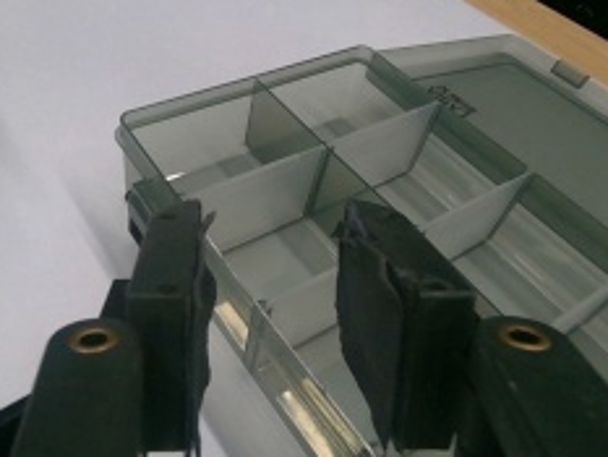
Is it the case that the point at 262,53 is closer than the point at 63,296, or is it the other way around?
the point at 63,296

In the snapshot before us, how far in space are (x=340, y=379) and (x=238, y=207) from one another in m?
0.071

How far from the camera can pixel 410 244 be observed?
0.089m

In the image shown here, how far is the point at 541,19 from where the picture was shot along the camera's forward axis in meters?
0.464

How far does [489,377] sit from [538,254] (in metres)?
0.191

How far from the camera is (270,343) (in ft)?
0.543

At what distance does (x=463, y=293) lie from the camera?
0.246ft

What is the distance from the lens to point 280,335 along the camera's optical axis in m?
0.158

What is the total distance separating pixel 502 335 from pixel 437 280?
10 mm

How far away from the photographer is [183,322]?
0.070 meters

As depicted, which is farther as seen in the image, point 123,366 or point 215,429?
point 215,429

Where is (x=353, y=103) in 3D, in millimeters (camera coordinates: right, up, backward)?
(24, 64, -292)

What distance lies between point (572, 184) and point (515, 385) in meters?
0.262

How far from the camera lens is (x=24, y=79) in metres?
0.274

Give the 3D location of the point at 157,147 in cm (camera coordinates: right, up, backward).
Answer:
(-6.0, 3.3, -22.8)

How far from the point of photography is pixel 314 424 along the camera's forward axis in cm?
15.7

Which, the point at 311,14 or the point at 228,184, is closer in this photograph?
the point at 228,184

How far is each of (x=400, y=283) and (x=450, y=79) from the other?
0.284 meters

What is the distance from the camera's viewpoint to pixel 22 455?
4.9 centimetres

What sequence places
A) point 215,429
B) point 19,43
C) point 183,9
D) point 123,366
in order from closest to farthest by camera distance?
point 123,366 → point 215,429 → point 19,43 → point 183,9

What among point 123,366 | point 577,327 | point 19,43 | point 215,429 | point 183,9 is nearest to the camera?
point 123,366

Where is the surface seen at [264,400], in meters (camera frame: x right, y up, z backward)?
(-0.014, -0.058, -0.192)

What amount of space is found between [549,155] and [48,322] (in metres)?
0.255
